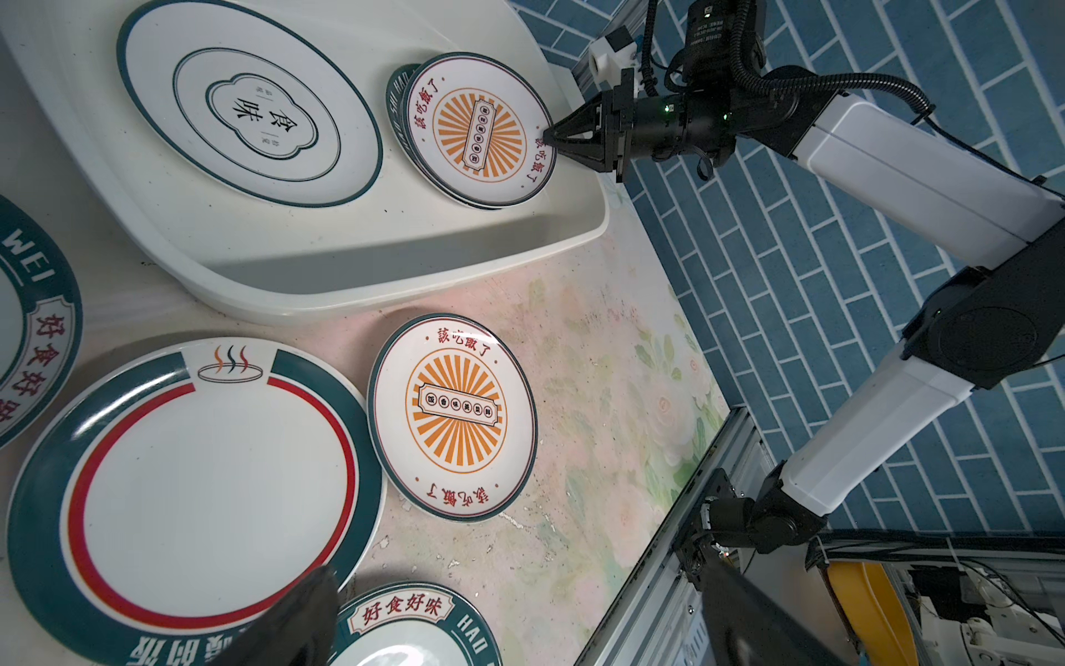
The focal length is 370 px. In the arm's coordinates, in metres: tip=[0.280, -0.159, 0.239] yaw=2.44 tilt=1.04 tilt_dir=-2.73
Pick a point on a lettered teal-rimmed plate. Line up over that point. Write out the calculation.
Lettered teal-rimmed plate: at (412, 622)
Going straight down, the gripper lands at: (317, 557)
Offset right in the image ≈ 0.072 m
Offset up in the image ≈ -0.043 m
Image right, in the arm's axes = (cos(yaw), sin(yaw)) = (cos(2.44), sin(2.44)) = (-0.764, 0.645)
Image up, in the arm's axes = (-sin(yaw), cos(yaw)) = (-0.645, -0.764)
Move = offset right × image right + offset up × image up = 0.072 × (-0.764, 0.645) + (-0.043) × (-0.645, -0.764) = (-0.027, 0.079) m
Goal = tip + move = (0.280, -0.159) + (-0.027, 0.079) = (0.253, -0.080) m
Length of the move = √((-0.027)² + 0.079²) = 0.083 m
Already lined up (within 0.02 m)? 0.083 ≥ 0.02, so no
